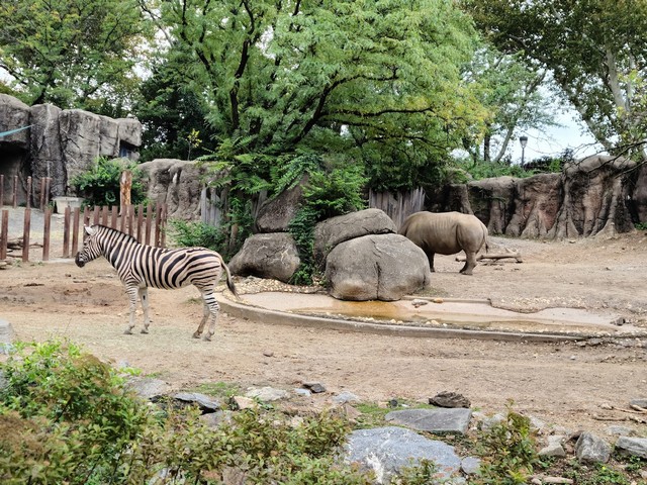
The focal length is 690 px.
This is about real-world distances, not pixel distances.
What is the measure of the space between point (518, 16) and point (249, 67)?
59.6ft

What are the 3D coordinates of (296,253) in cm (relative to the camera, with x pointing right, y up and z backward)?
(-49, -19, -1255)

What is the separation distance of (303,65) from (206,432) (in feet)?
35.9

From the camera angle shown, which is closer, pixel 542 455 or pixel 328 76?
pixel 542 455

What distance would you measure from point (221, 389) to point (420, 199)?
1572 centimetres

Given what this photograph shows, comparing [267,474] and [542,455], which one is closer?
[267,474]

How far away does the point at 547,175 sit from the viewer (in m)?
23.9

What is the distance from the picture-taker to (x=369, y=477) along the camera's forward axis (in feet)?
9.87

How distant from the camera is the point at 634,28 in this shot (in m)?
26.2

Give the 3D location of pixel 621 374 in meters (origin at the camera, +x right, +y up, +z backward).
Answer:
(3.08, -1.37, -7.11)

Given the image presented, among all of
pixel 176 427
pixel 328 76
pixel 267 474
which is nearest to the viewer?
pixel 267 474

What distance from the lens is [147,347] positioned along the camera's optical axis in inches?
288

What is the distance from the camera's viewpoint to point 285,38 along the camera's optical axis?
13.1 meters

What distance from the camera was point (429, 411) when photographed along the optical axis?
196 inches

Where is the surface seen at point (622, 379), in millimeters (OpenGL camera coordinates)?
(2972, -1363, -6836)

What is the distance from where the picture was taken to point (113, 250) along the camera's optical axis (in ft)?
28.0

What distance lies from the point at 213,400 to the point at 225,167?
10223 mm

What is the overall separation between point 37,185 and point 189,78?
12464mm

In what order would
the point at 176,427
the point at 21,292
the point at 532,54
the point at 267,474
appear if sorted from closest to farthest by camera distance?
the point at 267,474
the point at 176,427
the point at 21,292
the point at 532,54

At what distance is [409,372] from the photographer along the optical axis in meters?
6.82

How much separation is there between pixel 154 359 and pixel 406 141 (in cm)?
1059

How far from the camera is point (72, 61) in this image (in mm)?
32875

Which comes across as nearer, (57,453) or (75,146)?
(57,453)
